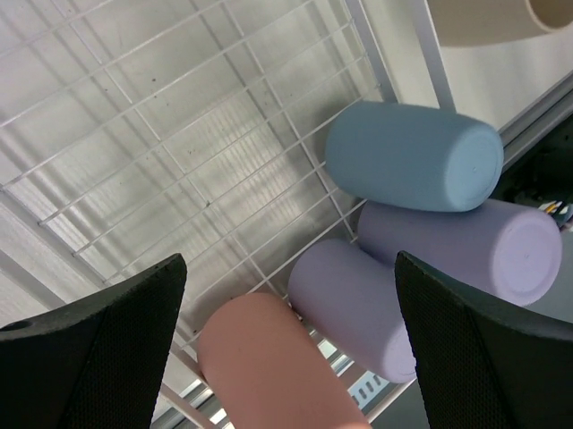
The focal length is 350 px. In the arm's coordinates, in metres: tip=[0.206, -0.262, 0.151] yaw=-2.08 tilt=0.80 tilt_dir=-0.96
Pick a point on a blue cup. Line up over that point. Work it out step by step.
Blue cup: at (403, 155)
Where the gripper would land: (216, 211)
Error right in the image ≈ 0.092 m
Error up in the image ≈ 0.042 m
Image right, in the arm's axes = (cos(yaw), sin(yaw)) = (cos(-2.08), sin(-2.08)) = (-0.487, -0.873)
Image up, in the arm's axes = (-sin(yaw), cos(yaw)) = (0.873, -0.487)
Move = error right × image right + error up × image up = 0.092 × (-0.487, -0.873) + 0.042 × (0.873, -0.487) = (-0.008, -0.101) m
New position = tip + move = (0.206, -0.262) + (-0.008, -0.101) = (0.198, -0.363) m
Distance to move = √((-0.008)² + (-0.101)²) = 0.101 m
Lined up already (within 0.02 m)? 0.101 ≥ 0.02, so no
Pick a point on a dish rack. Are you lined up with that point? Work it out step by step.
Dish rack: at (164, 122)
Where the gripper would land: (216, 211)
Error right in the image ≈ -0.035 m
Error up in the image ≈ 0.067 m
Image right, in the arm's axes = (cos(yaw), sin(yaw)) = (cos(-2.08), sin(-2.08)) = (-0.487, -0.873)
Image up, in the arm's axes = (-sin(yaw), cos(yaw)) = (0.873, -0.487)
Move = error right × image right + error up × image up = -0.035 × (-0.487, -0.873) + 0.067 × (0.873, -0.487) = (0.076, -0.002) m
New position = tip + move = (0.206, -0.262) + (0.076, -0.002) = (0.282, -0.264) m
Distance to move = √(0.076² + (-0.002)²) = 0.076 m
Lined up (within 0.02 m)? 0.076 ≥ 0.02, so no
